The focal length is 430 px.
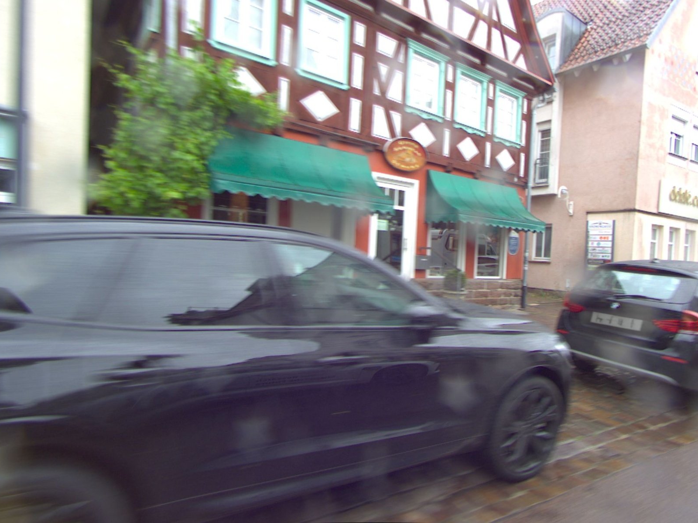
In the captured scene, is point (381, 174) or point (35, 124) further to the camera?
point (381, 174)

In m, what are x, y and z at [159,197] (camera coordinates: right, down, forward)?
(-2.67, -0.87, 6.25)

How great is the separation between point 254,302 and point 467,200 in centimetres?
823

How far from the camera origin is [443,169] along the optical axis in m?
9.85

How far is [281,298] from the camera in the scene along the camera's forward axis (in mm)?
2178

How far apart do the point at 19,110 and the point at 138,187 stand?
2.41 m

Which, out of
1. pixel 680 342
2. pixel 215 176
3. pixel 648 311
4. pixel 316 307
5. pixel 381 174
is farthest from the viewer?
pixel 381 174

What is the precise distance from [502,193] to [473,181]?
101cm

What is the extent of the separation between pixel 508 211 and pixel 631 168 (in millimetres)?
5357

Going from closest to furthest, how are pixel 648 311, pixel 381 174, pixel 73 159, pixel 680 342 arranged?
pixel 680 342, pixel 648 311, pixel 73 159, pixel 381 174

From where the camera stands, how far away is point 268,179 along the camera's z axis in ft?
21.2

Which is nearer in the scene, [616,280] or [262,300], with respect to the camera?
[262,300]

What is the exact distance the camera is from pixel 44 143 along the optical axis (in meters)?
6.37

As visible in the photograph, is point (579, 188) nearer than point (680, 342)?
No

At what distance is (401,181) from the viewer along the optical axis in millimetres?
9303

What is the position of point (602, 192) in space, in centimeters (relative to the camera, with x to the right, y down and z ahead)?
(801, -211, 1315)

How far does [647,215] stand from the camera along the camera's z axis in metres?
12.9

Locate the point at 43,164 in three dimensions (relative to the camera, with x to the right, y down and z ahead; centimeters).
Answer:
(-431, -133, 636)

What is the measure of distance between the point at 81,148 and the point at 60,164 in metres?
0.36

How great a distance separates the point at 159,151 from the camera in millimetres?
6036

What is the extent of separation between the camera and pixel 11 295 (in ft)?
5.76

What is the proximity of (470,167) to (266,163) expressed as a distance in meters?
5.43

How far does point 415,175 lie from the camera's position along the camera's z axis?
9.36 m
